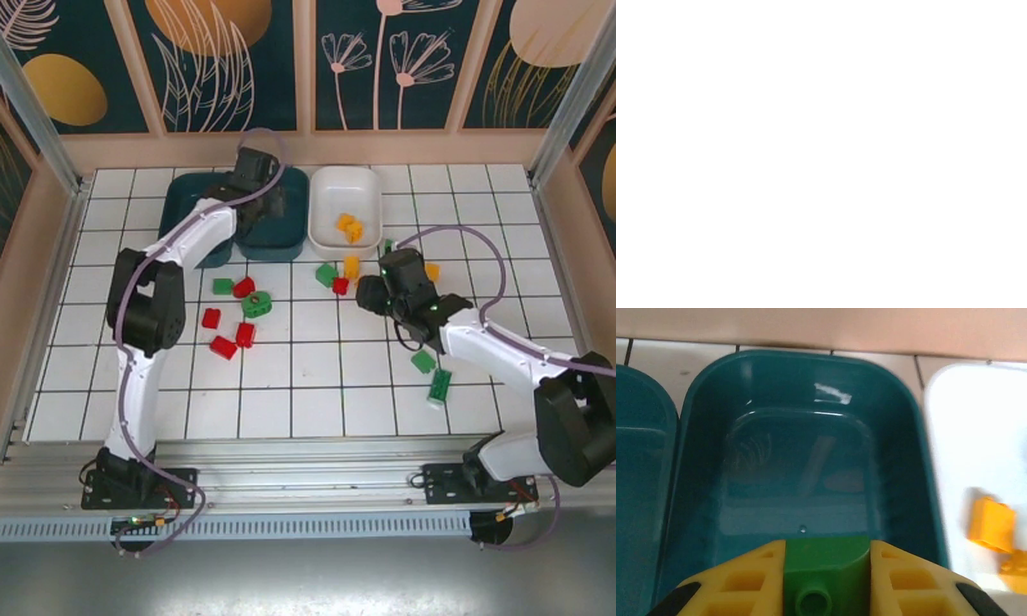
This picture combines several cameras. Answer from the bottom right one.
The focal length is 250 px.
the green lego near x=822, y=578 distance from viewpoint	7 centimeters.
